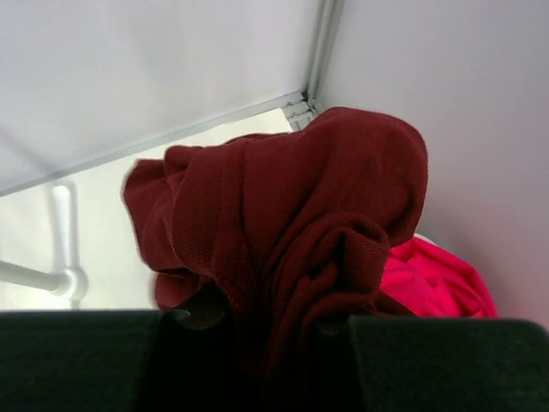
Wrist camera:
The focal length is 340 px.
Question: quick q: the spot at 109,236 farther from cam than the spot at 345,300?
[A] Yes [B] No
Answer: A

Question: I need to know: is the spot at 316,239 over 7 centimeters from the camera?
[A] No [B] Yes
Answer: B

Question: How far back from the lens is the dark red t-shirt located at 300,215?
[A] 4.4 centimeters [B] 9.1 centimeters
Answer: B

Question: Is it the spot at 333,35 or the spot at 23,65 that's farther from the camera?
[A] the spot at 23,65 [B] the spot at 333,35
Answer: B

